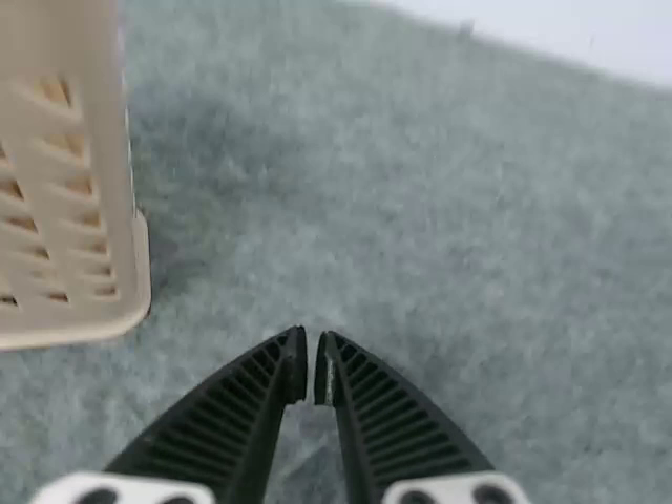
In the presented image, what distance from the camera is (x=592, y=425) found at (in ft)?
0.742

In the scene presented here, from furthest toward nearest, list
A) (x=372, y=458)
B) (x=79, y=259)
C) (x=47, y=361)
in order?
1. (x=47, y=361)
2. (x=79, y=259)
3. (x=372, y=458)

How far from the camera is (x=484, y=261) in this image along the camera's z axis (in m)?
0.271

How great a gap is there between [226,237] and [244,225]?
1.9 cm

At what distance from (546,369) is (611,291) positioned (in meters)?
0.074

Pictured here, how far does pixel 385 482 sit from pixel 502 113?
33.0 cm

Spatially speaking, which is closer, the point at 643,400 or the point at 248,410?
the point at 248,410

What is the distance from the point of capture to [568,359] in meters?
0.244

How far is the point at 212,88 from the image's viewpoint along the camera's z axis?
311 mm

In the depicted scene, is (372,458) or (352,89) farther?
(352,89)

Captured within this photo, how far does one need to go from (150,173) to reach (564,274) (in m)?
0.239

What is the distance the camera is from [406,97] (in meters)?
0.343

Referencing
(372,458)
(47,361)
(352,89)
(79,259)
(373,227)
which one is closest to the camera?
(372,458)

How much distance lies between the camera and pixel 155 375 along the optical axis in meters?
0.193

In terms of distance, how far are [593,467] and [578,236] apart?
13.9cm

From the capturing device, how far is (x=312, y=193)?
0.279 m

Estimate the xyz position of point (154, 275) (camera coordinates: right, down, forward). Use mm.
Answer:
(-88, 11, 219)

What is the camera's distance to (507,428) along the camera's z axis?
21.5cm

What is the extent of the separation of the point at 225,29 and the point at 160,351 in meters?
0.250

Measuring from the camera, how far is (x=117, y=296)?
18.7cm

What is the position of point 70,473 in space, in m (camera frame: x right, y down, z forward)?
(-0.097, 0.078, 0.167)

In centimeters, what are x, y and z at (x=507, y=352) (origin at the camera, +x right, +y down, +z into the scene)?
(8.3, 5.0, 24.1)

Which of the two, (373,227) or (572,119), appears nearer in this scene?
(373,227)
